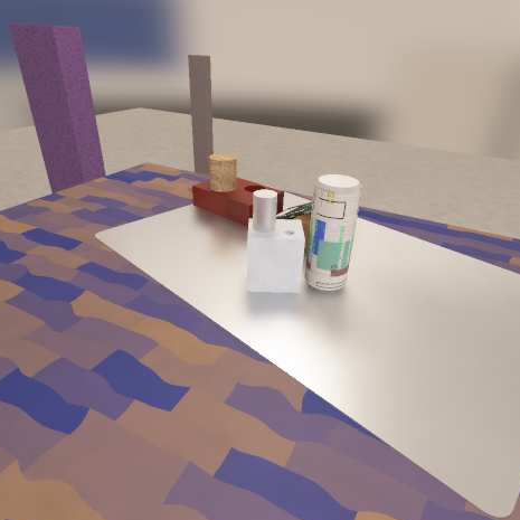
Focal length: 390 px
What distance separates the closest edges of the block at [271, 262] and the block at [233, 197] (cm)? 13.3
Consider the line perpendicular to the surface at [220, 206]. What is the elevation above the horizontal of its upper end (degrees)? 0
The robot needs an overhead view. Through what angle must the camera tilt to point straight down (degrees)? 60
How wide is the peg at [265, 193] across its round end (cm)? 2.7
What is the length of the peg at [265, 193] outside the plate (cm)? 4.2
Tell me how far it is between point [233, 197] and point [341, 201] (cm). 26.9
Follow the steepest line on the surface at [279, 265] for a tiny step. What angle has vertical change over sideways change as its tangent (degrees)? 90
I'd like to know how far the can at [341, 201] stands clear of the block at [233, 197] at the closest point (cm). 16.3
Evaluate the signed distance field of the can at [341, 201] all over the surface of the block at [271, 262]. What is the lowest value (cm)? 0.8
